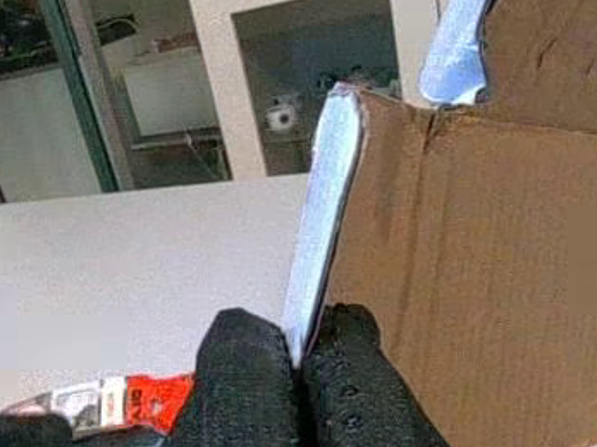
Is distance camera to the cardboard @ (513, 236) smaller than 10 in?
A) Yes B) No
A) Yes
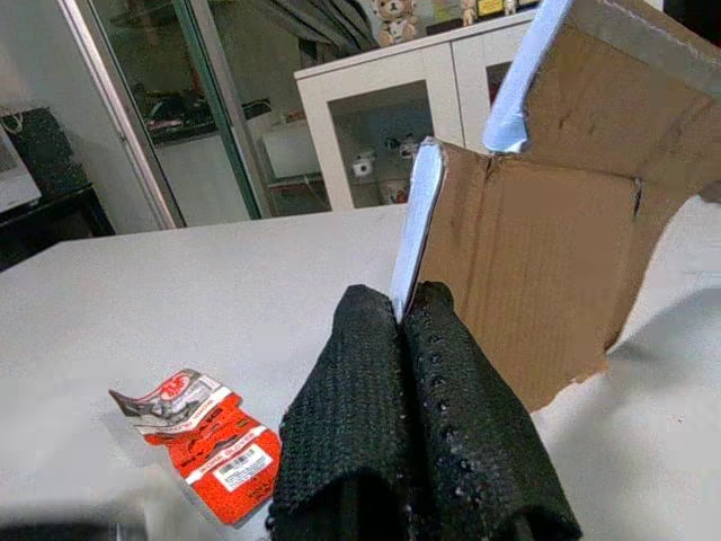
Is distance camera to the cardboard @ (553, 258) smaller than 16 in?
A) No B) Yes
B) Yes
